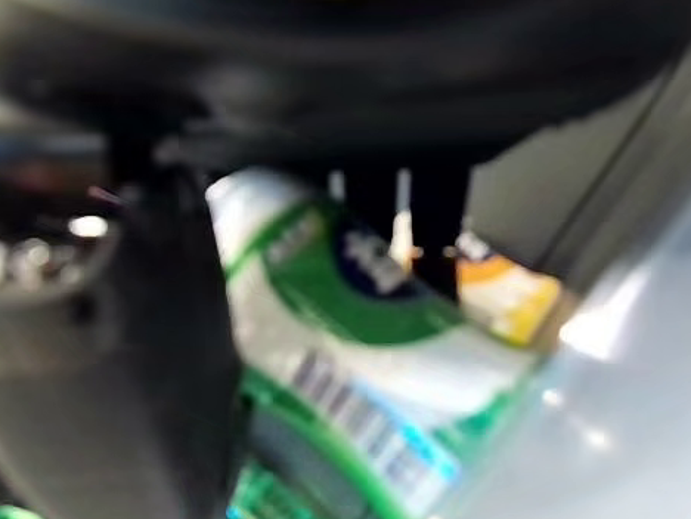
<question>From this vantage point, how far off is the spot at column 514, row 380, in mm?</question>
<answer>72</answer>
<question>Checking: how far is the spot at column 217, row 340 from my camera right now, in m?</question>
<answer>0.063</answer>
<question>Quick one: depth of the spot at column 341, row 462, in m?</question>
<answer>0.071</answer>
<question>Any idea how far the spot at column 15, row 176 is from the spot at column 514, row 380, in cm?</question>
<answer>7.4</answer>
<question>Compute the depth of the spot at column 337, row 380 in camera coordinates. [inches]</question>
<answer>2.9</answer>
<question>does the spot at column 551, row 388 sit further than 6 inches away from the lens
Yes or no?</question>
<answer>no</answer>
